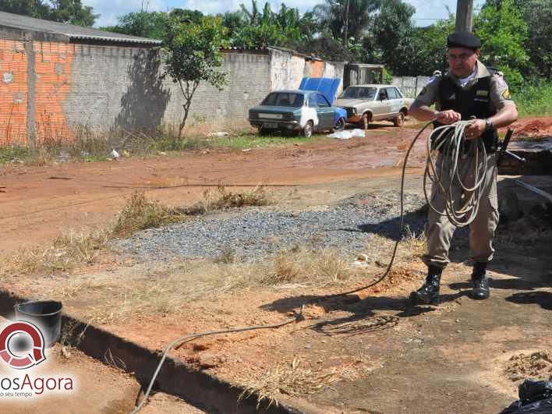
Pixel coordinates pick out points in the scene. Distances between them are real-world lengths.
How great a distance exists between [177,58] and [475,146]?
16.0 m

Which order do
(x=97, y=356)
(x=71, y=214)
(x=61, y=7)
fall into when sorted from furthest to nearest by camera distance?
(x=61, y=7) → (x=71, y=214) → (x=97, y=356)

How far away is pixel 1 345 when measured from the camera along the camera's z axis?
17.1 ft

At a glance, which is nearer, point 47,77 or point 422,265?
point 422,265

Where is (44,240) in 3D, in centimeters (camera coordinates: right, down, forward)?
(-271, 39, 834)

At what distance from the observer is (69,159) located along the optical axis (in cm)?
1617

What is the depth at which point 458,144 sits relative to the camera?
4967 mm

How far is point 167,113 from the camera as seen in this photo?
21388mm

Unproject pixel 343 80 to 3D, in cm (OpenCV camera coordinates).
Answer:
(328, -615, 3494)

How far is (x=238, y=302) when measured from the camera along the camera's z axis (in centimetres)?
563

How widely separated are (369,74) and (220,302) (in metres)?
31.1

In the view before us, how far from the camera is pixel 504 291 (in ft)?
19.3

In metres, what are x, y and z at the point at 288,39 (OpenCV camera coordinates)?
(0.64, -8.86, 37.88)

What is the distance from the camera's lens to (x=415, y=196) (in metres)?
9.78

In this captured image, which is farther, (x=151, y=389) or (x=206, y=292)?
(x=206, y=292)

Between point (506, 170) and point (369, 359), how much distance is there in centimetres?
546

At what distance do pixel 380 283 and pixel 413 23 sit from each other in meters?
41.5

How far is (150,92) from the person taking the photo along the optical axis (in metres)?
20.7

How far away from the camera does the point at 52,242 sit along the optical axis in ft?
25.7

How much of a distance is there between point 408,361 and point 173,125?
17.6 metres

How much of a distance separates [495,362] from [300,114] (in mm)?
17876

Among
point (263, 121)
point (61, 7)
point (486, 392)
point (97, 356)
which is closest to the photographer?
point (486, 392)

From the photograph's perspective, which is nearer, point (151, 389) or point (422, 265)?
point (151, 389)
